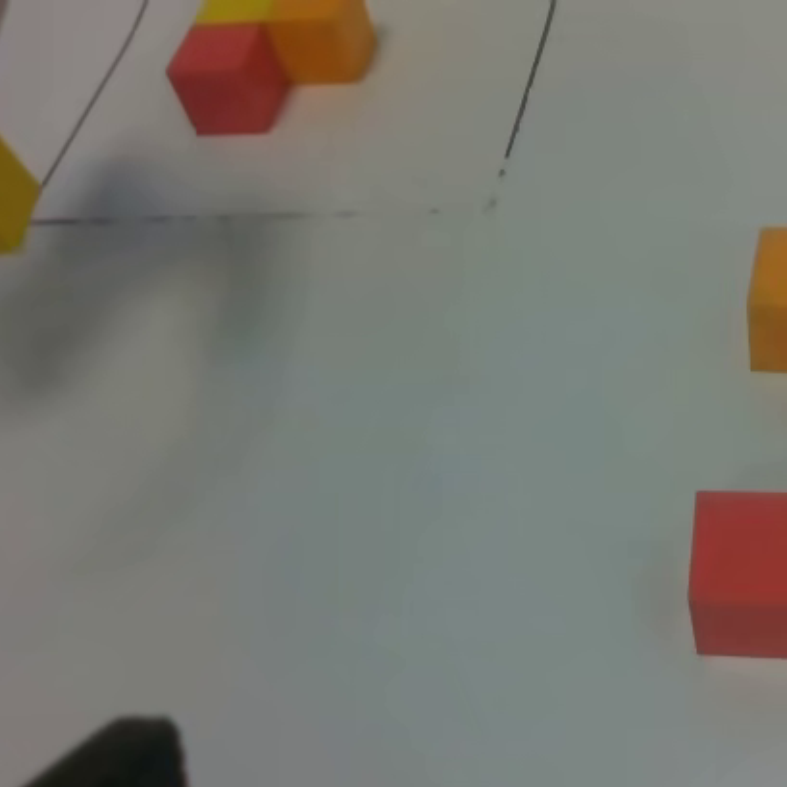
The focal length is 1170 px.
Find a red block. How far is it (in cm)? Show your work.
Position in the image: (755, 562)
Opposite edges: (755, 493), (755, 657)
Apparent span = 657 - 493 = 164 px
True span ≈ 5.4 cm
Distance = focal length × true span / apparent span = 1170 × 5.4 / 164 = 38.5 cm
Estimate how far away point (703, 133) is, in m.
0.558
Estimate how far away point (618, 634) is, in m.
0.402
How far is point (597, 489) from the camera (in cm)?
44.1
